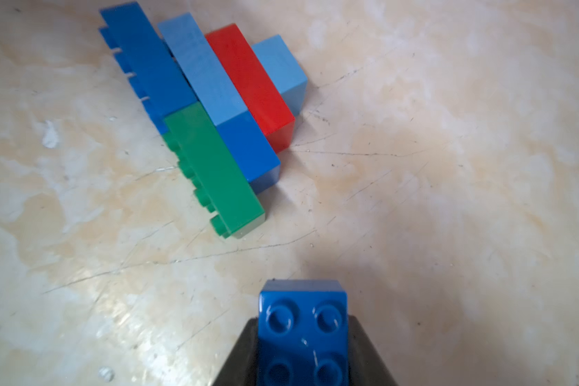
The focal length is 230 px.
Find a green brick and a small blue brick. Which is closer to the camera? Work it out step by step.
Green brick: at (225, 194), depth ≈ 11.3 cm
Small blue brick: at (303, 309), depth ≈ 8.6 cm
Comparison: 8.6 < 11.3
Closer to the camera: small blue brick
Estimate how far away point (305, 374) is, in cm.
8.4
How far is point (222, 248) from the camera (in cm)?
13.7
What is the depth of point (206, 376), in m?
0.123
